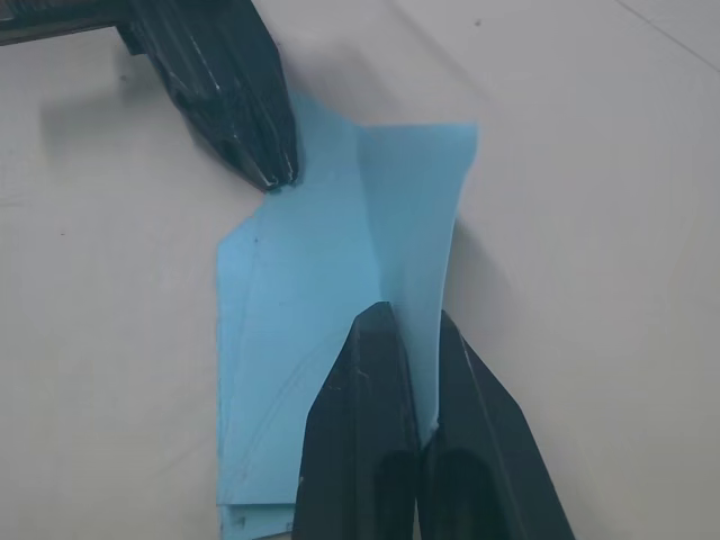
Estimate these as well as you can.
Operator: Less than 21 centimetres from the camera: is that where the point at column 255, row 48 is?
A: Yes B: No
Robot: A
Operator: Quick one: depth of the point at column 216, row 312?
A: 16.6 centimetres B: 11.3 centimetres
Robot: B
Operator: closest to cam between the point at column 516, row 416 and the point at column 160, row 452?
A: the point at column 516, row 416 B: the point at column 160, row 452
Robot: A
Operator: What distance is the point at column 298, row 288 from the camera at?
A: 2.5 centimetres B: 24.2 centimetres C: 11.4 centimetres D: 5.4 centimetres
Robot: C
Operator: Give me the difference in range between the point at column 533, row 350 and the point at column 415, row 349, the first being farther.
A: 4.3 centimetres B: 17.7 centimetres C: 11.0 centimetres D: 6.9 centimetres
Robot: A
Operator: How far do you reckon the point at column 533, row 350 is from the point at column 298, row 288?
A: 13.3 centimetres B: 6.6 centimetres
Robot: B
